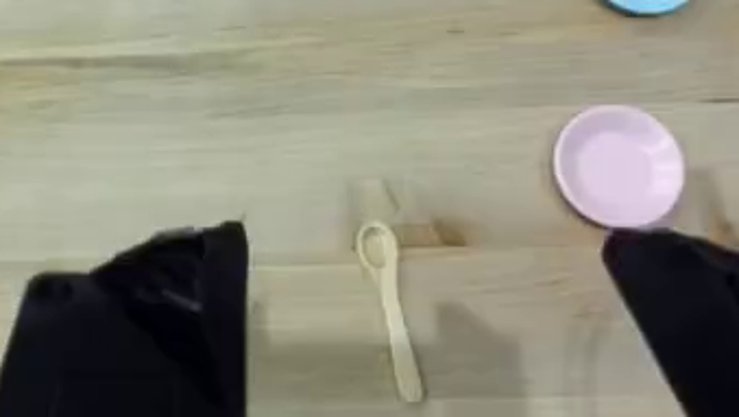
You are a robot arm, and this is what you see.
- Can you tell how far pixel (604, 92) is from the camera?
- 21 inches
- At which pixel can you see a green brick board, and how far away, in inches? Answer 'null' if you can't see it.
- null
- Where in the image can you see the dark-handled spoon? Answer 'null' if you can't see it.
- null
- is there a spoon here
True or false?
- True
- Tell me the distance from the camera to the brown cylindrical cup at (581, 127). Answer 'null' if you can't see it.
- null
